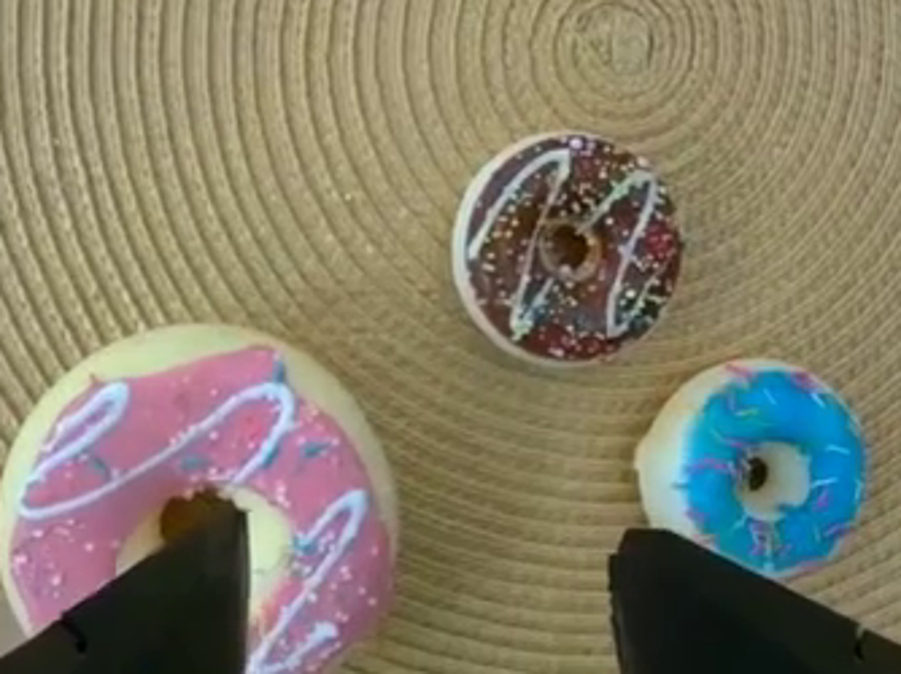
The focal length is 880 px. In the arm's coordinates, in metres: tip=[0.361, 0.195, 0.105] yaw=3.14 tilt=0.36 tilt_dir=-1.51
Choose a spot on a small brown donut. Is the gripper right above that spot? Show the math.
Small brown donut: pixel (567, 249)
Going straight down, the gripper lands at: (417, 490)
Offset right in the image ~ 0.031 m
Offset up in the image ~ 0.052 m
Image right, in the arm's axes = (cos(yaw), sin(yaw)) = (cos(3.14), sin(3.14)) = (-1.000, 0.002)
Image up, in the arm's axes = (-sin(yaw), cos(yaw)) = (-0.002, -1.000)
Move = offset right * image right + offset up * image up = 0.031 * (-1.000, 0.002) + 0.052 * (-0.002, -1.000) = (-0.031, -0.052) m
Goal = tip + move = (0.361, 0.195) + (-0.031, -0.052) = (0.330, 0.143) m
Length of the move = sqrt((-0.031)**2 + (-0.052)**2) = 0.061 m
Lined up (within 0.02 m)? 0.061 >= 0.02, so no
